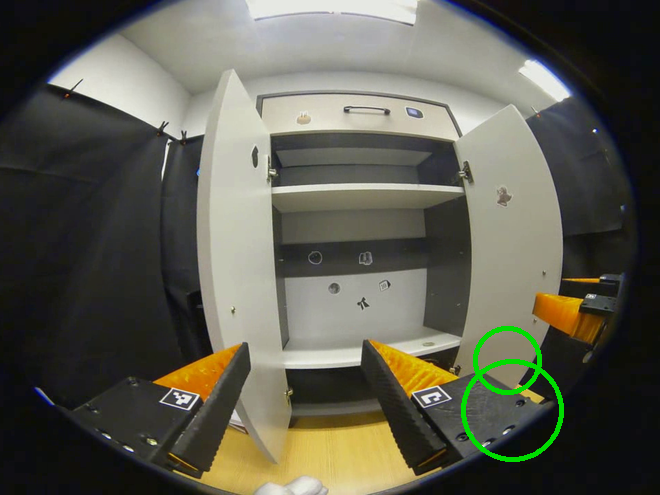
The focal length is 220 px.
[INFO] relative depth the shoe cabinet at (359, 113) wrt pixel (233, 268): 0.21 m
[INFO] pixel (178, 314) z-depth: 0.76 m
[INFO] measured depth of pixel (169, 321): 0.69 m
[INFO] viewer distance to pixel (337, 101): 0.43 m
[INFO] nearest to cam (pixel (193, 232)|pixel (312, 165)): pixel (312, 165)
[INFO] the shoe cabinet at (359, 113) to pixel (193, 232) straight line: 0.81 m
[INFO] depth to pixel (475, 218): 0.42 m
